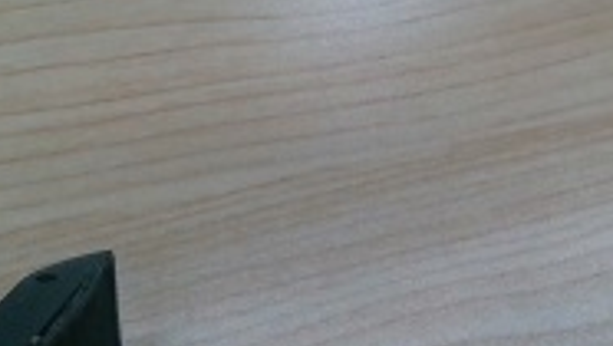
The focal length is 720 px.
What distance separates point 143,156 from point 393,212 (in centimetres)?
4.4

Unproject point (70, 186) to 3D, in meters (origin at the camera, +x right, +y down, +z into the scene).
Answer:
(-0.040, 0.002, 0.121)

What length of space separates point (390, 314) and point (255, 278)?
0.022 m

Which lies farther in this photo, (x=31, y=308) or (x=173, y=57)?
(x=173, y=57)

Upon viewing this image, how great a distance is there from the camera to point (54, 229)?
11.6 cm

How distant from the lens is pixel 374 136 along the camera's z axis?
0.127 m

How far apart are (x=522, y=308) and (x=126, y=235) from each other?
0.209 ft

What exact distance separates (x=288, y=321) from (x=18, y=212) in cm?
4.9

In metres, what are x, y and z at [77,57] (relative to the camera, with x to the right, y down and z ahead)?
(-0.043, -0.022, 0.139)

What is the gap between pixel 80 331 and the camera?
2.99 inches

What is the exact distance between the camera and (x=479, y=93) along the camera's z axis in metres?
0.133

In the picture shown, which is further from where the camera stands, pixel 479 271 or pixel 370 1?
pixel 370 1

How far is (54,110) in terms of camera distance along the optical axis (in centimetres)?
13.1

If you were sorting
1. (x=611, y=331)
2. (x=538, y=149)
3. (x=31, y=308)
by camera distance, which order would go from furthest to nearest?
(x=538, y=149) → (x=611, y=331) → (x=31, y=308)

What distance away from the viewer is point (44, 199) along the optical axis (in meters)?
0.120

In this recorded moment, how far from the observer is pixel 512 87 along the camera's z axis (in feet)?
0.440

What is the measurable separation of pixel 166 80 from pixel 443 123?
0.051 metres

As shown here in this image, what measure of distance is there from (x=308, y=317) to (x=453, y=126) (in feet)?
0.148

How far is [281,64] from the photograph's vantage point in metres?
0.138

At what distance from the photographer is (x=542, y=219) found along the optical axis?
0.117 m

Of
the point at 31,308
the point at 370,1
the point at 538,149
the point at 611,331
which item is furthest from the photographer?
the point at 370,1

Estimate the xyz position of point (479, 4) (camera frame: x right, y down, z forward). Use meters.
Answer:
(0.035, -0.033, 0.147)

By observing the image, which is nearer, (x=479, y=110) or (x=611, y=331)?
(x=611, y=331)
